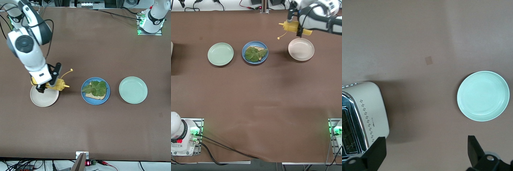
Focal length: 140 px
Give me the fingertip distance to the beige toaster at (351,120). Use cm. Digits only. 32.0
